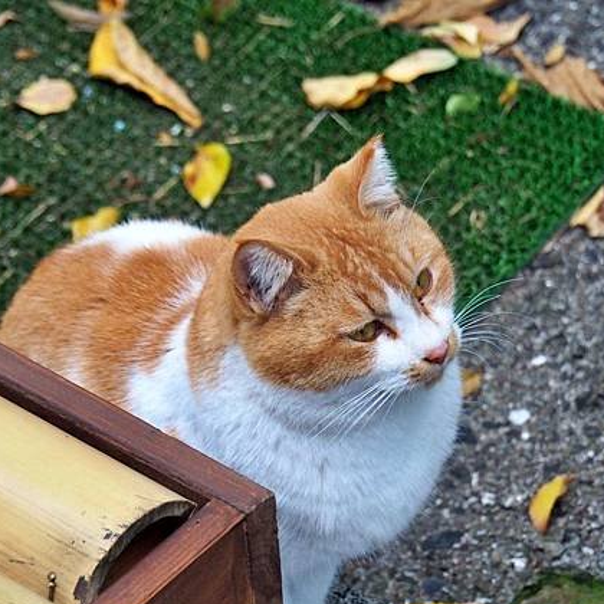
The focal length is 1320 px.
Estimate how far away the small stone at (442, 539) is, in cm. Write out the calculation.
Edges: (422, 542), (461, 538)
True size ~ 8.2 cm
Apparent size = sqrt((461 - 422)**2 + (542 - 538)**2) = 39 px
Distance = focal length * true size / apparent size = 1320 * 8.2 / 39 = 277.5 cm
